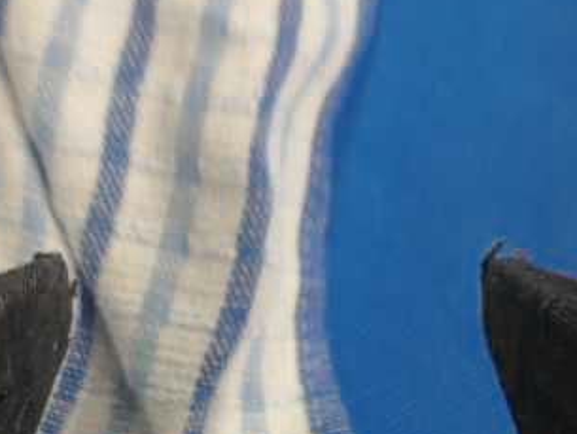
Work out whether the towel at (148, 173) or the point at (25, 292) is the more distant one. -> the towel at (148, 173)
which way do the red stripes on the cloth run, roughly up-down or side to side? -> The stripes are blue, not red, and they run roughly up-down.
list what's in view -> A striped cloth, a plain blue surface, and two dark gripper fingertips at the left and right edges.
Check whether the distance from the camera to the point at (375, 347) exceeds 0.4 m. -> no
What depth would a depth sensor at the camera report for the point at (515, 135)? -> 0.260 m
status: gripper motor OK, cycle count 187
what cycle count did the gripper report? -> The gripper reported a cycle count of 187.
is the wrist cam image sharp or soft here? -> Soft and a bit blurry.
